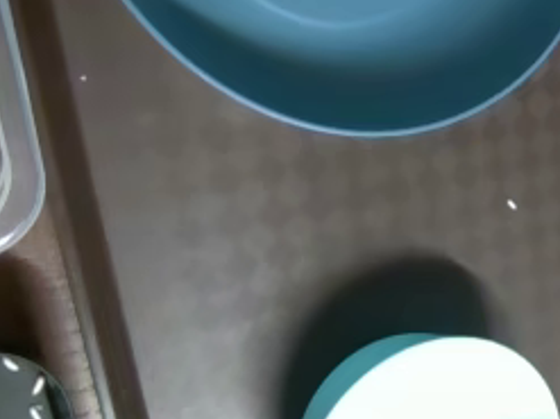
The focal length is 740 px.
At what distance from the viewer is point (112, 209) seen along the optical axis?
0.30m

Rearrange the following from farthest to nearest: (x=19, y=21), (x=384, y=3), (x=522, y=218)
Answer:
(x=522, y=218) > (x=384, y=3) > (x=19, y=21)

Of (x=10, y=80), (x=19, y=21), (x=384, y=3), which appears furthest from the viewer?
(x=384, y=3)

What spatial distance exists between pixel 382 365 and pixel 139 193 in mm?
114

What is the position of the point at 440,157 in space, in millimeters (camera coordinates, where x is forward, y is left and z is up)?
(326, -72, 24)

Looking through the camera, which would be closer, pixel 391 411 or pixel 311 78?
pixel 311 78

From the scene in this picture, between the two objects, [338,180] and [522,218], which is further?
[522,218]

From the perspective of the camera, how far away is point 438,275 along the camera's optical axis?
33.3 centimetres

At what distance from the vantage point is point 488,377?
0.32 metres

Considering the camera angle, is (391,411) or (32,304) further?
(391,411)

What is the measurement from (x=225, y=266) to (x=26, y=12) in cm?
11.4

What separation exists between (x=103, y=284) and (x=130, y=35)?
9.3cm

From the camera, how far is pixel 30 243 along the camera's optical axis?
0.29 metres

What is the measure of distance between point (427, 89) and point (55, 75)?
13.6cm

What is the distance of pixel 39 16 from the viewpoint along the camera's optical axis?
282 millimetres

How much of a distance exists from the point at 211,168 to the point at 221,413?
10.2cm

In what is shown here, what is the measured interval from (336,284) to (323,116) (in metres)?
0.08

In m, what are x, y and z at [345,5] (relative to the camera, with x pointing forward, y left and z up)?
(0.307, -0.028, 0.084)

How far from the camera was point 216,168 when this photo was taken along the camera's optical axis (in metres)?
0.30

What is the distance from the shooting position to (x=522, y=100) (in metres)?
0.33

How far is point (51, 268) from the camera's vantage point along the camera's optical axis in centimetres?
29.6

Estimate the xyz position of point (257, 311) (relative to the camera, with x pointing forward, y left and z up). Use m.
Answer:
(0.315, 0.008, -0.043)

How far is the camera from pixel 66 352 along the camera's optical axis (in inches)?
11.83
